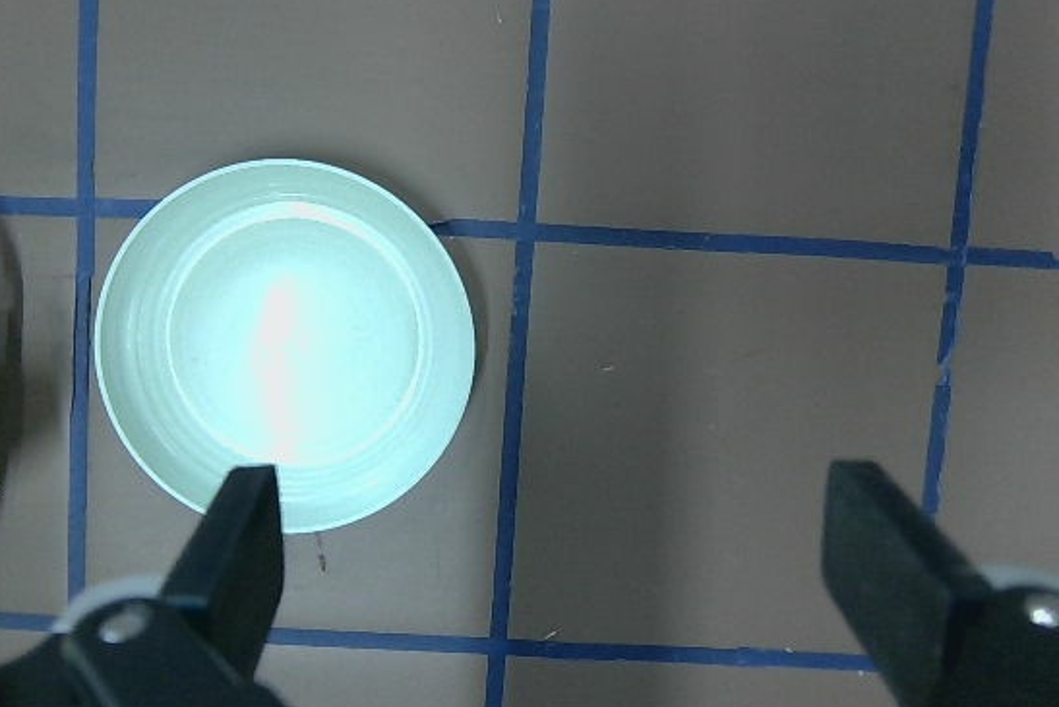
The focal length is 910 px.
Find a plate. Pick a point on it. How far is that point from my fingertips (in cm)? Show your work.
Where the fingertips would meet: pixel (551, 484), depth ≈ 15.9 cm
Plate: pixel (283, 310), depth ≈ 49.3 cm
Forward = object depth - fingertip depth = 49.3 - 15.9 = 33.4 cm
Right of the fingertips ≈ -12.1 cm
Down from the fingertips ≈ -1.3 cm
Total distance = sqrt(forward^2 + right^2 + down^2) = sqrt(33.4^2 + (-12.1)^2 + (-1.3)^2) = 35.5 cm
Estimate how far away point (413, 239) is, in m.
0.477
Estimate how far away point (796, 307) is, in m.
0.504
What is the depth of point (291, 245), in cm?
48.9
